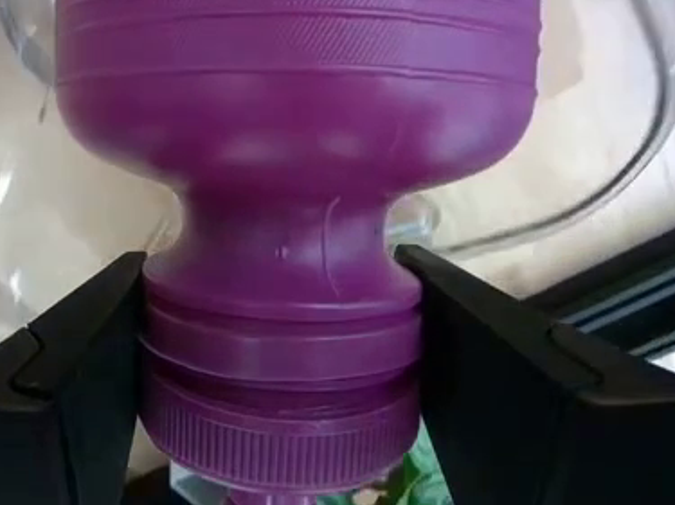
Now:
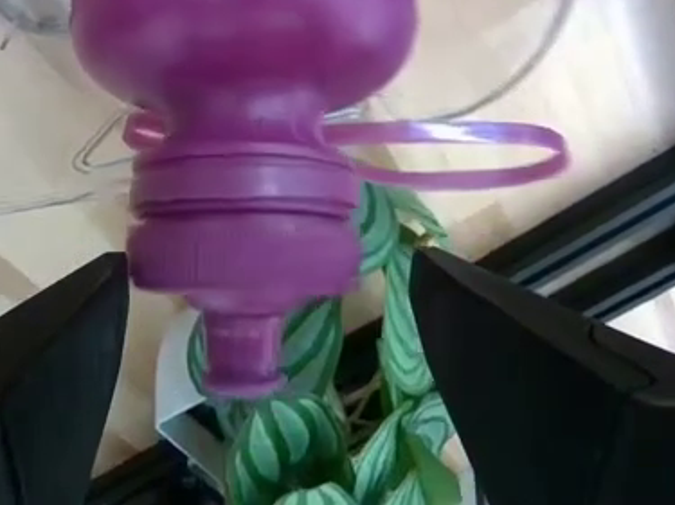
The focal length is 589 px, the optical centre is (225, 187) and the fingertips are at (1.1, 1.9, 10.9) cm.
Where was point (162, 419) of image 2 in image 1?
[177, 477]
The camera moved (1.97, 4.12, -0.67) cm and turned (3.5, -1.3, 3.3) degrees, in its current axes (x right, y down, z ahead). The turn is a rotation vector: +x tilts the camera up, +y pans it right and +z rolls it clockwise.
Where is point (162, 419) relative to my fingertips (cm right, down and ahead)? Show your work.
Same point in image 1: (177, 477)
Lens distortion: small
With the camera's turn undone = (177, 477) rotated by (-3.5, 1.3, -3.3) degrees = (207, 525)
Disparity in y = 525 - 419 = 106 px
Pixels from centre = 525 - 187 = 338 px
Depth = (focal length · move down - pixels from centre · move ahead) / disparity = (589 · 4.12 - 338 · (-0.67)) / 106 = (2426.68 - (-226.46)) / 106 = 2653.14 / 106 = 25.0 cm
Right of the camera = (x - centre x) · depth / focal length = (162 - 225) · 25.0 / 589 = -2.7 cm
Down from the camera = (y - centre y) · depth / focal length = (419 - 187) · 25.0 / 589 = 9.8 cm
Offset = (right, down, depth) - fingertips = (-2.7, 9.8, 25.0) - (1.1, 1.9, 10.9) = (-3.8, 7.9, 14.1) cm
Would closing now pinch that exact spot? no
